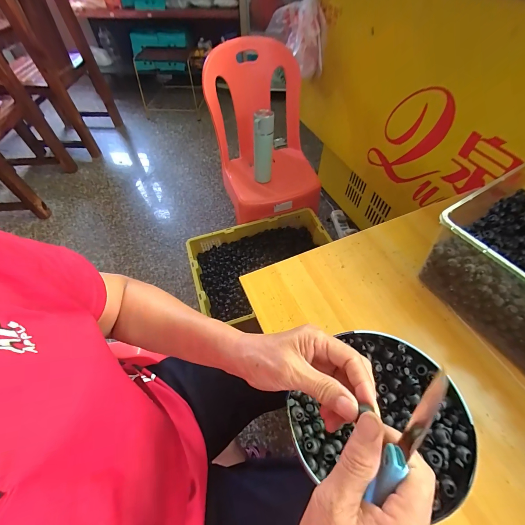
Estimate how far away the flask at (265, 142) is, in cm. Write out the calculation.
Opposite edges: (263, 109), (263, 183)
True span ≈ 25.8 cm
Apparent span = 183 − 109 = 74 px
Focal length ≈ 260 px
Depth = focal length × true span / apparent span = 260 × 25.8 / 74 = 90.6 cm
